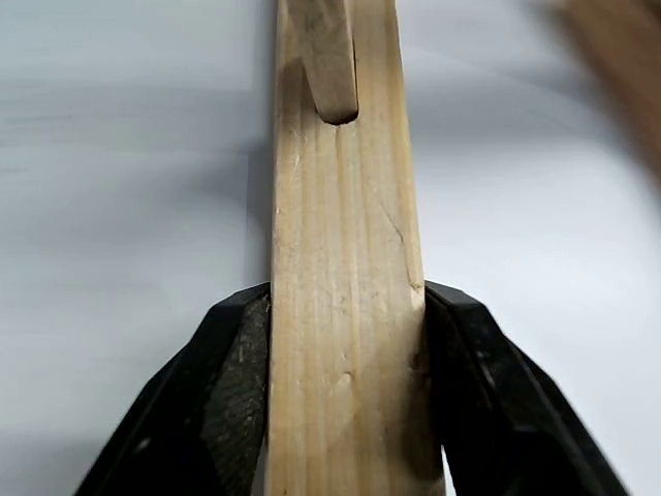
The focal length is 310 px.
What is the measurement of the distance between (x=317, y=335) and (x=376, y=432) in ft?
0.085

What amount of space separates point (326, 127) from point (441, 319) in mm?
65

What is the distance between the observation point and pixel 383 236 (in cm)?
8.5

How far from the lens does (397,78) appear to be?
0.098m

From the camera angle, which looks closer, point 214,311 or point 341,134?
point 214,311

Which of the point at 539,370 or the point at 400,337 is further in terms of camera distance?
the point at 400,337

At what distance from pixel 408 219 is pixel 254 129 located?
0.078 metres

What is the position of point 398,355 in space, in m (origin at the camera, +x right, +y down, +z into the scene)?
(0.014, 0.021, 0.077)

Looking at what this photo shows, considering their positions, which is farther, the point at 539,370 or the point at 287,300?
the point at 287,300

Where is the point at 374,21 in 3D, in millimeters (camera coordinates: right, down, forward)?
(11, -83, 105)

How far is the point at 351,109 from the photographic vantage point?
0.301 ft

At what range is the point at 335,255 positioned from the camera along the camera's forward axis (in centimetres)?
8.5

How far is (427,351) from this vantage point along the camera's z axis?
0.077 m

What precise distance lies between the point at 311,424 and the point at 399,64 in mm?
107

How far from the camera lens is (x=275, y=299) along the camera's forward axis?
81 millimetres

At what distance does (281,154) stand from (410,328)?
2.41 inches

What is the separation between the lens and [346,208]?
0.088m

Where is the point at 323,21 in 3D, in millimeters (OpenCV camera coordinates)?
(-4, -53, 67)

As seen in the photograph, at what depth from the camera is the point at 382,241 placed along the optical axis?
85 mm

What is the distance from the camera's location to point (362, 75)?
0.098 meters
